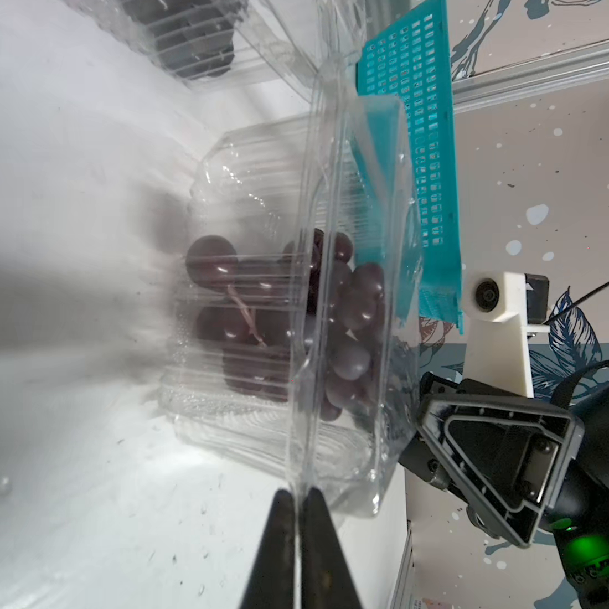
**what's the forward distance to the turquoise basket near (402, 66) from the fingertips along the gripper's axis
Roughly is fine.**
~42cm

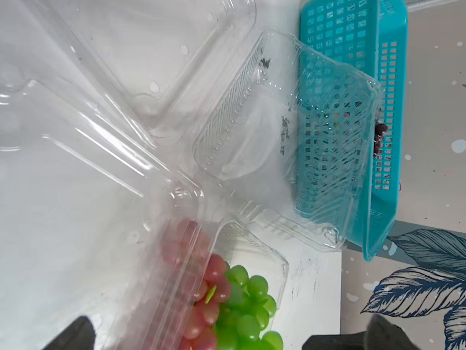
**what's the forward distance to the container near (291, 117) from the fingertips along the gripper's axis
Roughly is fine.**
~31cm

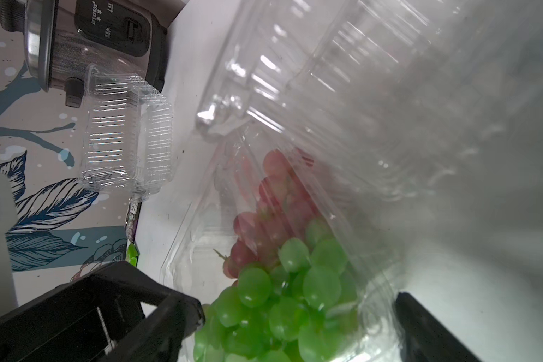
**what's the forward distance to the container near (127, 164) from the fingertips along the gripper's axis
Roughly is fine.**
~24cm

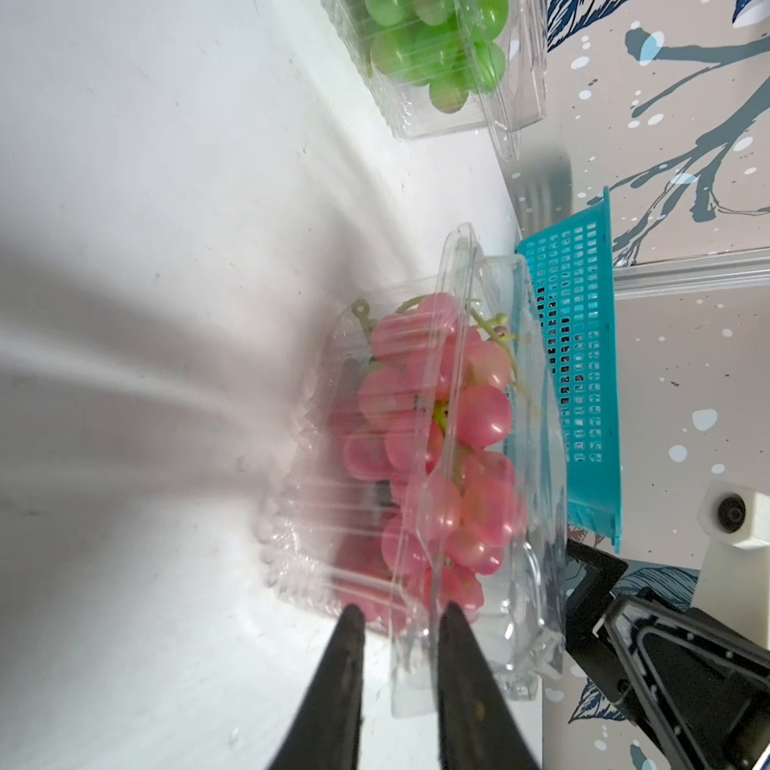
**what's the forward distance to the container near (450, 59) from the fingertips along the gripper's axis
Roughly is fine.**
~15cm

